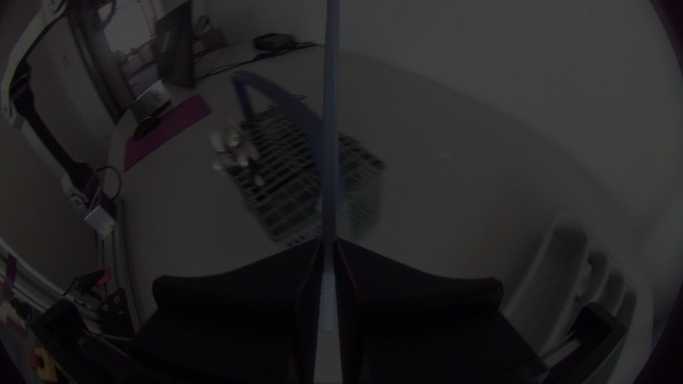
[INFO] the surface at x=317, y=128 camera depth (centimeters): 18
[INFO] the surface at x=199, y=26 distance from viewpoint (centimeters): 102
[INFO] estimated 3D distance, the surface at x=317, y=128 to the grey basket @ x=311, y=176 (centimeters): 9
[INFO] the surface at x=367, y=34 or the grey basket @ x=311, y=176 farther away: surface at x=367, y=34
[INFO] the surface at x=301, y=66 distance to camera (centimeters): 80
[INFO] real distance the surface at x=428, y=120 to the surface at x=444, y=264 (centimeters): 34
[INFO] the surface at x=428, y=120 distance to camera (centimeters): 51
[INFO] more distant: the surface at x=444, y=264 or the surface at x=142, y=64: surface at x=142, y=64
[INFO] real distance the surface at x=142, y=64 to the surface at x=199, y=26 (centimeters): 459
